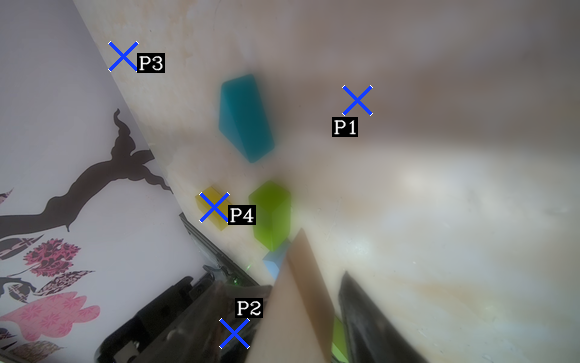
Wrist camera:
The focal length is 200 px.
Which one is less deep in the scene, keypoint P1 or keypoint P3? keypoint P1
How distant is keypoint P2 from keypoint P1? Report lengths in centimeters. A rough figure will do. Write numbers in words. fourteen centimetres
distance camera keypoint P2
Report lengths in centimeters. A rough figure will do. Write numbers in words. twelve centimetres
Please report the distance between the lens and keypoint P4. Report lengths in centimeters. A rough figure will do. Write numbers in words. thirty-one centimetres
